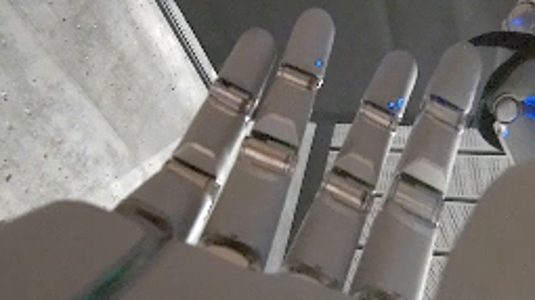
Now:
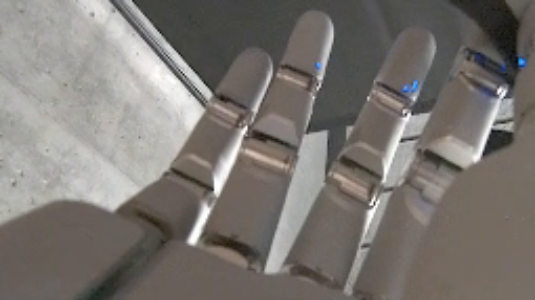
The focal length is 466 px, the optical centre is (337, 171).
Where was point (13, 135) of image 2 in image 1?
[3, 57]
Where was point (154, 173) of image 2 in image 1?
[139, 132]
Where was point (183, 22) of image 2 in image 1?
out of view
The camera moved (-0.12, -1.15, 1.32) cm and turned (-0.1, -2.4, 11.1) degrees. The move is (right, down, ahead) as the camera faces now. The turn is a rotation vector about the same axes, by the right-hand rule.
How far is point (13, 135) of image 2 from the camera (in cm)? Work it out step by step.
Same point in image 1: (3, 57)
Lens distortion: small, but non-square pixels can throw off triangulation
Depth by eye ≈ 61.8 cm
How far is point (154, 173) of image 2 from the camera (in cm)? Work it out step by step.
Same point in image 1: (139, 132)
Lens distortion: small
With the camera's turn undone = (139, 132) rotated by (0.1, 2.4, -11.1) degrees = (158, 168)
Parallax in y = 168 − 173 = -5 px, too small to triangulate
Depth by eye ≈ 86.7 cm
